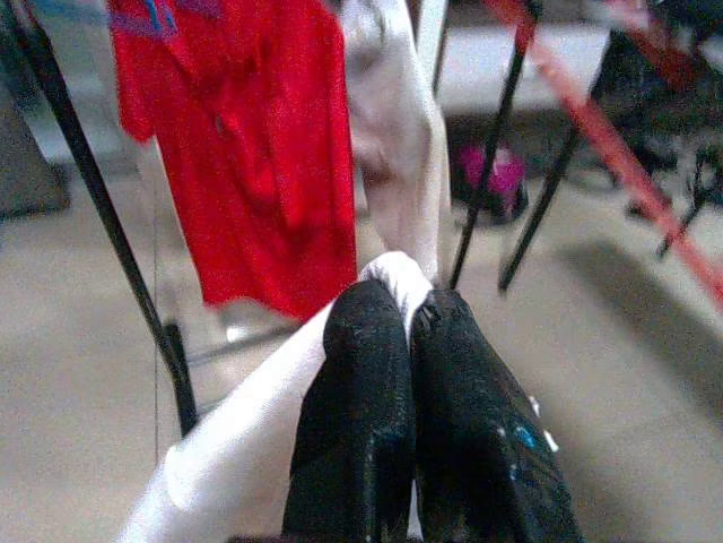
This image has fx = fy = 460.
depth at the surface at (194, 214)	769 millimeters
lens-to-surface at (384, 265) distance	98 millimeters
the surface at (444, 179) observed depth	633 millimeters
nearer to lens (the surface at (410, 204) / the surface at (454, 321))	the surface at (454, 321)
distant one of the surface at (233, 224), the surface at (323, 105)	the surface at (233, 224)
